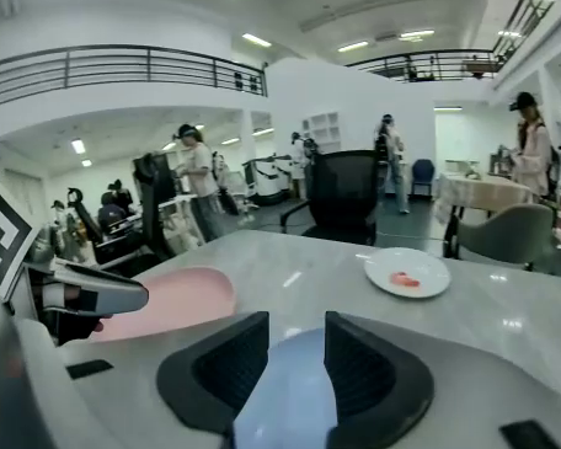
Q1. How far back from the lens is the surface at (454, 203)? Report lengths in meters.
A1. About 1.086 m from the camera.

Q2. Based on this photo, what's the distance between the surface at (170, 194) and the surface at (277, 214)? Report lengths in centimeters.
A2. Just about 195.6 cm.

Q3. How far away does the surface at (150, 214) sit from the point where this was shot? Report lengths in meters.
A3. Estimated at 0.992 m.

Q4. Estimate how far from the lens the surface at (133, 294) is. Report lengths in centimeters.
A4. Looks like 15.6 cm.

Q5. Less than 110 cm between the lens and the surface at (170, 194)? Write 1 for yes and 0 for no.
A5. 0

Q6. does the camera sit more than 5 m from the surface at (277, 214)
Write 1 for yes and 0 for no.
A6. 0

